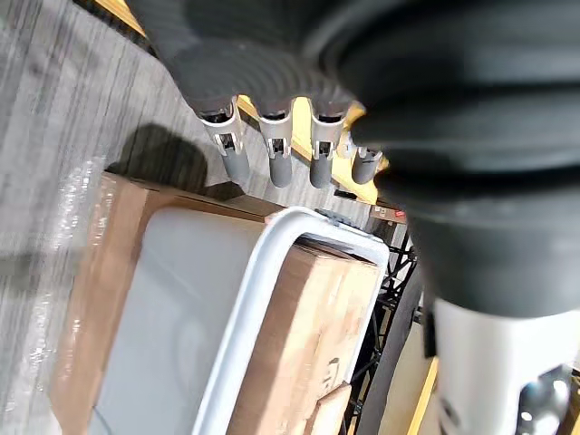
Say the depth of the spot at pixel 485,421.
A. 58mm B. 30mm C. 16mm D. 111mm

A

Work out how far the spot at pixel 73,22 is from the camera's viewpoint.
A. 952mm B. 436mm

B

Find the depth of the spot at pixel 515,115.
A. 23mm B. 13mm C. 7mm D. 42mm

D

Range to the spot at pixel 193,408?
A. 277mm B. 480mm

A

